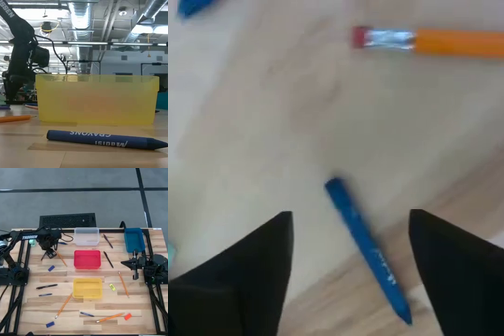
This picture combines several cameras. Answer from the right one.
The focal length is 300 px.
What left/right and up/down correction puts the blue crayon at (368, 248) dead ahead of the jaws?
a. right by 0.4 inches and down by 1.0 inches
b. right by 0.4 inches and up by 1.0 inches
a
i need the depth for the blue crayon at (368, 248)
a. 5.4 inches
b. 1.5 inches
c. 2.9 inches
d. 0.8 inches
a
